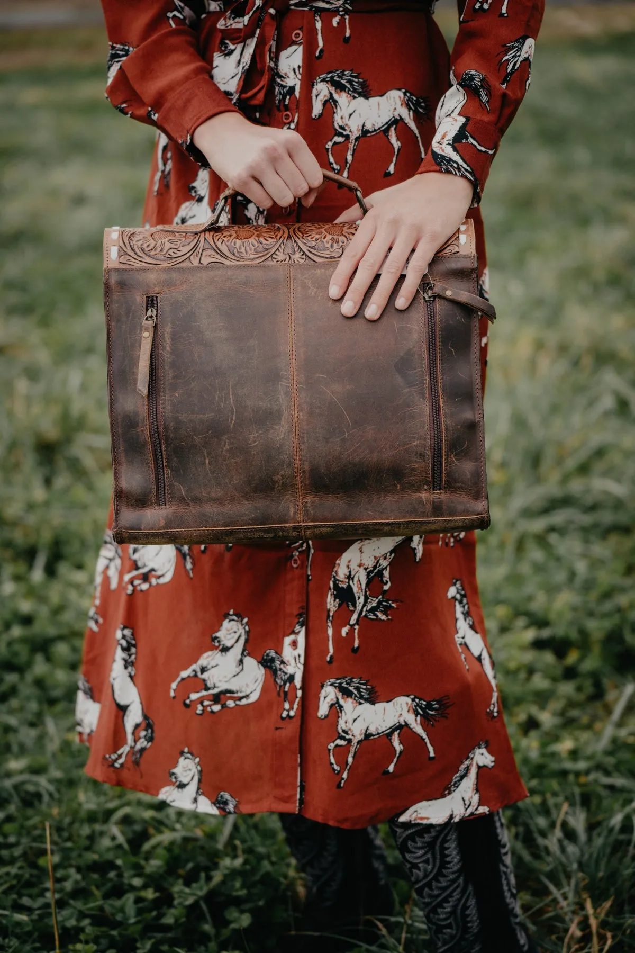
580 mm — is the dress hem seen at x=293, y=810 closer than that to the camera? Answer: nope
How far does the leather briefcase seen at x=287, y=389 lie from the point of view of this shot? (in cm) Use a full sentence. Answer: Relative to the camera, the leather briefcase seen at x=287, y=389 sits at a depth of 124.5 cm.
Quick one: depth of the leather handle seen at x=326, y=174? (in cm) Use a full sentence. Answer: The leather handle seen at x=326, y=174 is at a depth of 126.0 cm.
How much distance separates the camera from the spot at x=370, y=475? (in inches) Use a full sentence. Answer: Along the camera's viewing axis, the spot at x=370, y=475 is 49.2 in out.
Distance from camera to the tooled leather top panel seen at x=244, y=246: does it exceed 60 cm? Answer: yep
